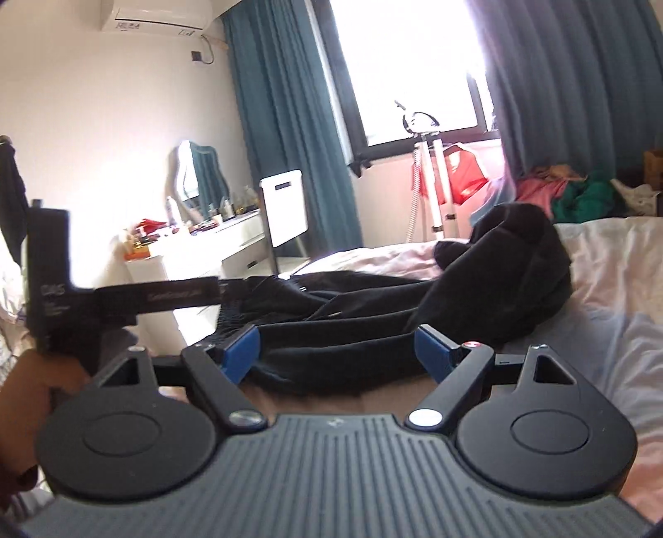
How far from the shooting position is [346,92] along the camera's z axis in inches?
76.09

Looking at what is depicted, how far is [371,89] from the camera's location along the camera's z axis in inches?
73.91

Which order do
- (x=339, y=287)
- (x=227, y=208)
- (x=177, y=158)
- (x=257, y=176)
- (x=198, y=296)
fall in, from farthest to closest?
(x=257, y=176), (x=227, y=208), (x=177, y=158), (x=339, y=287), (x=198, y=296)

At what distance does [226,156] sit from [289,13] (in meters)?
1.161

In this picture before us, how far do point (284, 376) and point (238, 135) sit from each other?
2.144 m

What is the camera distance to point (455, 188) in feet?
4.715

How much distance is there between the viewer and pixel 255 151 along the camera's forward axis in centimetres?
219.5

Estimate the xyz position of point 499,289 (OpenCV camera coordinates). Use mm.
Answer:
(245, 49, 422)

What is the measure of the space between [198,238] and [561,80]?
2111mm

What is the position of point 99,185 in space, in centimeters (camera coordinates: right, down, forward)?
(-126.0, -38.3, 124.4)

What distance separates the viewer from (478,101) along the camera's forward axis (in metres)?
1.599

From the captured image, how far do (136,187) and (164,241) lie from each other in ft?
1.679

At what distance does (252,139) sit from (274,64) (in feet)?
1.984

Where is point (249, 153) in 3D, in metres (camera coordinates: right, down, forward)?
(-0.675, -0.798, 2.206)

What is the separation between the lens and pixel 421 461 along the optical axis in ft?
0.148

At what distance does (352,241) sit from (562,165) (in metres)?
1.419

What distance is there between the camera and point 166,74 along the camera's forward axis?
153.3cm

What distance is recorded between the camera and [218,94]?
1930 mm

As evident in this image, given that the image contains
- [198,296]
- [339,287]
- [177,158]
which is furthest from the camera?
[177,158]

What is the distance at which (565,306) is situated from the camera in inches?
16.81

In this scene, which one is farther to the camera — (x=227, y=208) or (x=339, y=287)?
(x=227, y=208)

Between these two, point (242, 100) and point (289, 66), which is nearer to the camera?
point (289, 66)

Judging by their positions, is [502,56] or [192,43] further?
[192,43]
